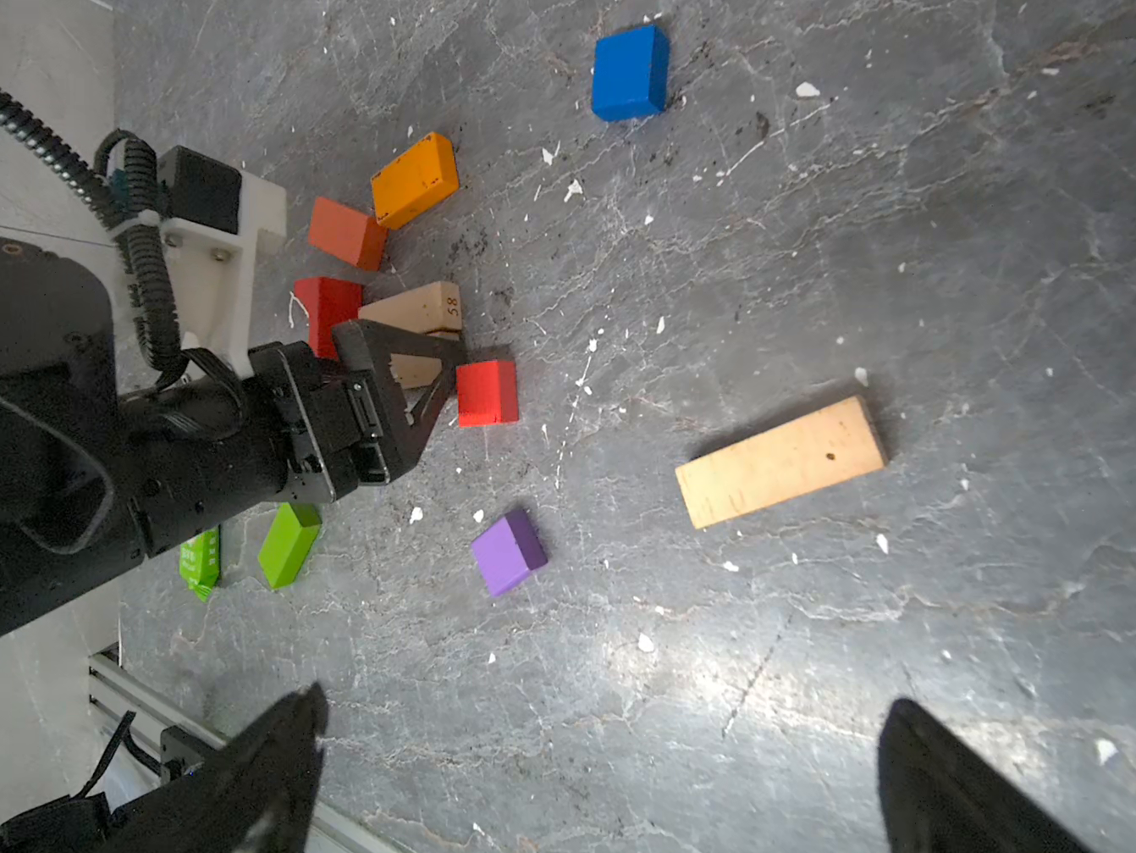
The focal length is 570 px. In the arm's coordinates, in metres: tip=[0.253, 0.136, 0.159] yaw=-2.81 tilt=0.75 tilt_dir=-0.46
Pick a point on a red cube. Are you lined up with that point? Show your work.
Red cube: pixel (485, 384)
Going straight down, the gripper lands at: (808, 551)
Gap right in the picture ≈ -0.154 m
Gap up in the picture ≈ 0.066 m
Picture right, in the arm's axes = (cos(yaw), sin(yaw)) = (cos(-2.81), sin(-2.81)) = (-0.946, -0.326)
Picture up, in the arm's axes = (-sin(yaw), cos(yaw)) = (0.326, -0.946)
Move = gap right * picture right + gap up * picture up = -0.154 * (-0.946, -0.326) + 0.066 * (0.326, -0.946) = (0.167, -0.012) m
New position = tip + move = (0.253, 0.136) + (0.167, -0.012) = (0.420, 0.124) m
Length of the move = sqrt(0.167^2 + (-0.012)^2) = 0.167 m
Lined up (within 0.02 m)? 0.167 >= 0.02, so no
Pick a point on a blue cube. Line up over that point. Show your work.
Blue cube: pixel (631, 55)
Going straight down, the gripper lands at: (808, 551)
Gap right in the picture ≈ -0.065 m
Gap up in the picture ≈ 0.195 m
Picture right, in the arm's axes = (cos(yaw), sin(yaw)) = (cos(-2.81), sin(-2.81)) = (-0.946, -0.326)
Picture up, in the arm's axes = (-sin(yaw), cos(yaw)) = (0.326, -0.946)
Move = gap right * picture right + gap up * picture up = -0.065 * (-0.946, -0.326) + 0.195 * (0.326, -0.946) = (0.125, -0.163) m
New position = tip + move = (0.253, 0.136) + (0.125, -0.163) = (0.378, -0.027) m
Length of the move = sqrt(0.125^2 + (-0.163)^2) = 0.205 m
Already lined up (within 0.02 m)? 0.205 >= 0.02, so no
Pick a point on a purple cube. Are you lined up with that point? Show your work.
Purple cube: pixel (508, 550)
Going straight down, the gripper lands at: (808, 551)
Gap right in the picture ≈ -0.141 m
Gap up in the picture ≈ -0.012 m
Picture right, in the arm's axes = (cos(yaw), sin(yaw)) = (cos(-2.81), sin(-2.81)) = (-0.946, -0.326)
Picture up, in the arm's axes = (-sin(yaw), cos(yaw)) = (0.326, -0.946)
Move = gap right * picture right + gap up * picture up = -0.141 * (-0.946, -0.326) + (-0.012) * (0.326, -0.946) = (0.129, 0.057) m
New position = tip + move = (0.253, 0.136) + (0.129, 0.057) = (0.382, 0.193) m
Length of the move = sqrt(0.129^2 + 0.057^2) = 0.141 m
Lined up (within 0.02 m)? 0.141 >= 0.02, so no
